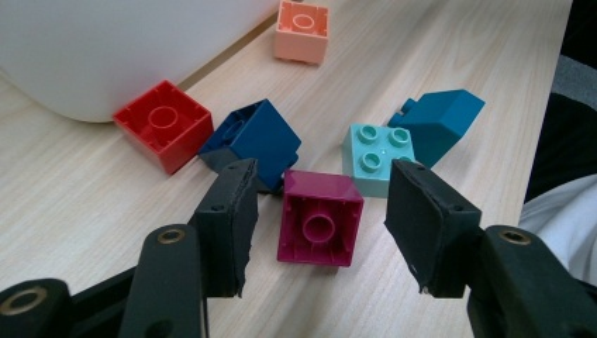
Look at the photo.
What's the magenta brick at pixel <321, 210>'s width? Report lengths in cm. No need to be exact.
approximately 3 centimeters

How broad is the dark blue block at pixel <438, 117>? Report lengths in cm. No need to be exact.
approximately 4 centimeters

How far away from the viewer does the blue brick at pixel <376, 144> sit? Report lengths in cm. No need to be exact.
approximately 15 centimeters

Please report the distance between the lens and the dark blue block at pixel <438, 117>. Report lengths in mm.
approximately 150 millimeters

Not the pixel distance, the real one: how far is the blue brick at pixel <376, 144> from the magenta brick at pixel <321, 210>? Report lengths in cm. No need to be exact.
approximately 6 centimeters

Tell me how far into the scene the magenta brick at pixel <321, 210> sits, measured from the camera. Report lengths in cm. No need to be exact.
approximately 10 centimeters

